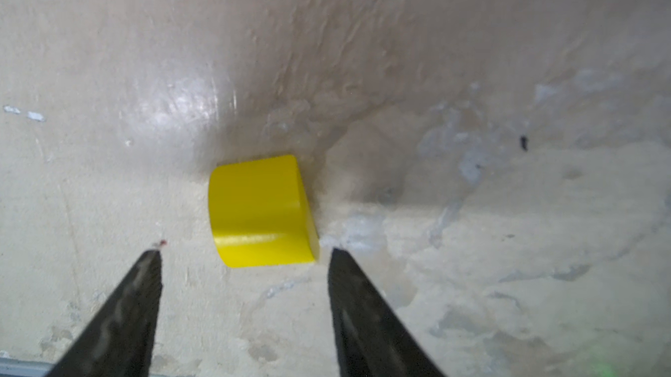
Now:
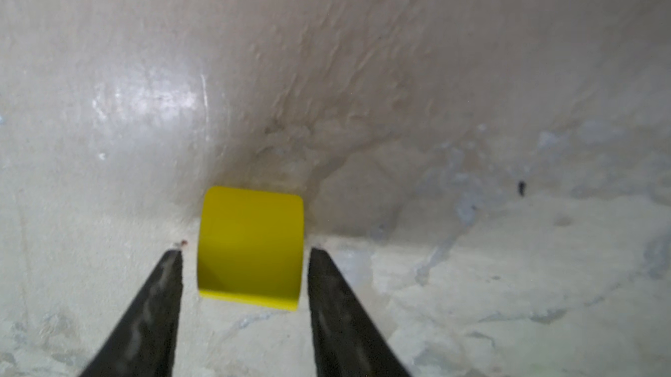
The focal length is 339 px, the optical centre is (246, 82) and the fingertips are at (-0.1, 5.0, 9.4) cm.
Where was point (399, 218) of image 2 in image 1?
[406, 182]
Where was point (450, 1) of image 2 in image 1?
out of view
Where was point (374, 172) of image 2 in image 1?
[376, 138]
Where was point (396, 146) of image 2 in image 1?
[393, 111]
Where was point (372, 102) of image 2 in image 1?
[364, 71]
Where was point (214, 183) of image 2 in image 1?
[227, 161]
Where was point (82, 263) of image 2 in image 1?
[121, 242]
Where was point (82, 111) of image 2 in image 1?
[108, 105]
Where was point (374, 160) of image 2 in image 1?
[374, 126]
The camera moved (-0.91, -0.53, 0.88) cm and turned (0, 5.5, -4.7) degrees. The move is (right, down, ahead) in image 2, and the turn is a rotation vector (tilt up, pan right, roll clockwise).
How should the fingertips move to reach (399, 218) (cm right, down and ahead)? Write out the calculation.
Same point in image 1: (406, 182)
Lens distortion: small
Without the rotation = (406, 182) rotated by (0, -5.5, 4.7) degrees = (360, 189)
Parallax in x = 360 - 399 = -39 px
Pixels from centre = 360 - 246 = 114 px
Depth = (focal length · move right - pixels from centre · move ahead) / parallax = (339 · (-0.91) - 114 · 0.88) / (-39) = (-308.49 - 100.32) / (-39) = -408.81 / (-39) = 10.5 cm
Right of the camera ≈ 4.8 cm
Down from the camera ≈ 4.0 cm
From the fingertips = (right, down, depth) - fingertips = (4.8, 4.0, 10.5) - (-0.1, 5.0, 9.4) = (4.9, -1.0, 1.1) cm
Would the fingertips close on that exact spot? maybe
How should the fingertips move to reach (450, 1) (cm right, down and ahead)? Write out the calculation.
Same point in image 1: out of view, so can't triangulate
Depth ≈ 7.9 cm
Right of the camera = (x - centre x) · depth / focal length = (450 - 246) · 7.9 / 339 = 4.8 cm
Down from the camera = (y - centre y) · depth / focal length = (1 - 82) · 7.9 / 339 = -1.9 cm
From the fingertips = (right, down, depth) - fingertips = (4.8, -1.9, 7.9) - (-0.1, 5.0, 9.4) = (4.9, -6.9, -1.5) cm
Would the fingertips close on that exact spot? no
